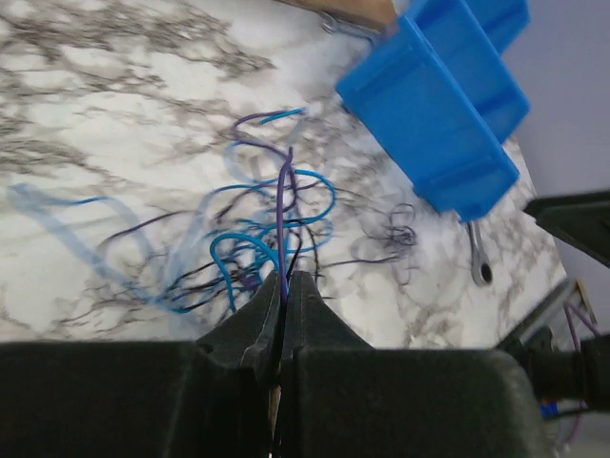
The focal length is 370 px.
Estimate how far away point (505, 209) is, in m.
0.610
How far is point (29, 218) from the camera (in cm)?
21.4
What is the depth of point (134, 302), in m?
0.238
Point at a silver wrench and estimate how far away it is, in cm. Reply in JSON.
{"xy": [481, 269], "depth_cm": 50.8}
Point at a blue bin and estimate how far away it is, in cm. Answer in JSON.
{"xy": [435, 94], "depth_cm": 36.1}
